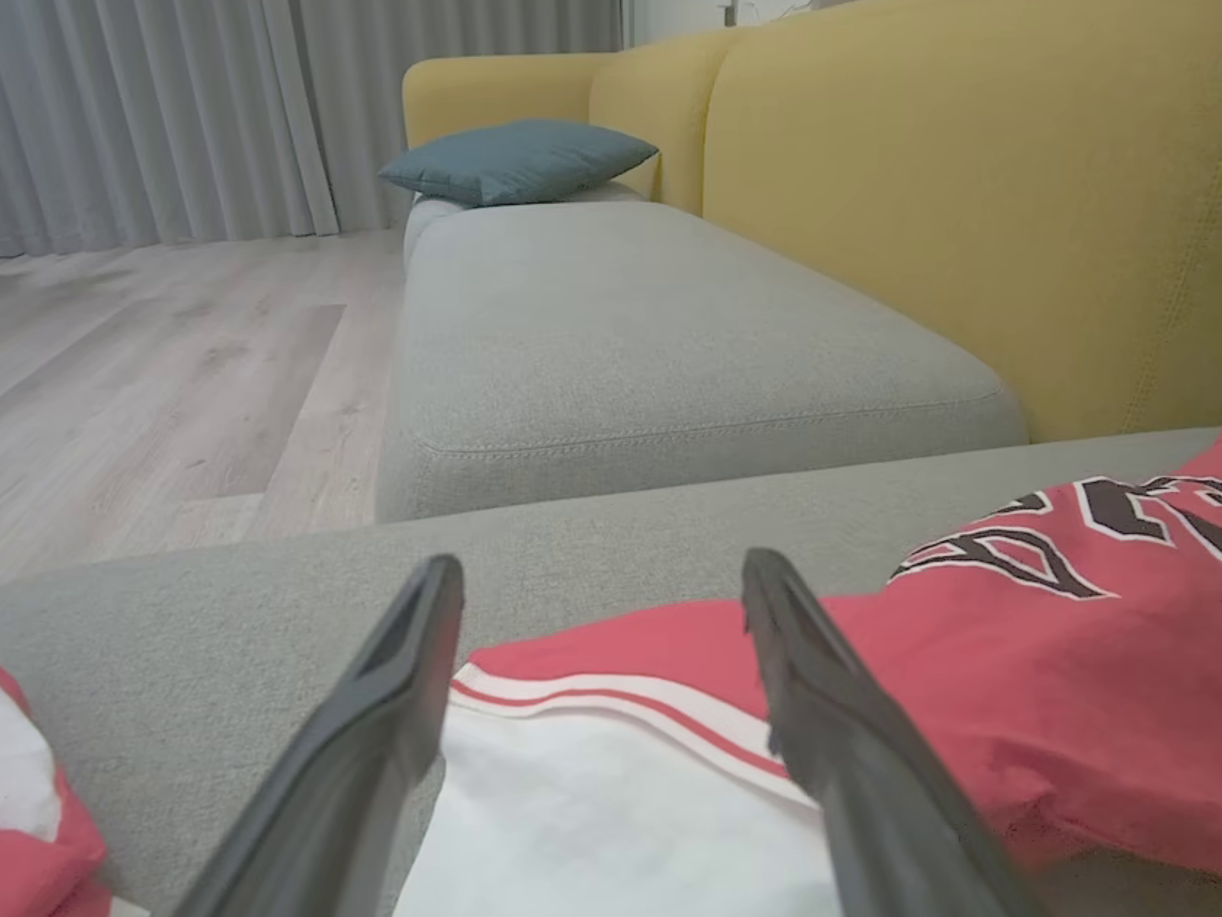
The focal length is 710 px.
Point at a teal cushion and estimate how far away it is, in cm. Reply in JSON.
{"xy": [517, 159], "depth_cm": 150.6}
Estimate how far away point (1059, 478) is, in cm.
37.7
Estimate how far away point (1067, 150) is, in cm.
59.0
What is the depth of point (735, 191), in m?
1.31
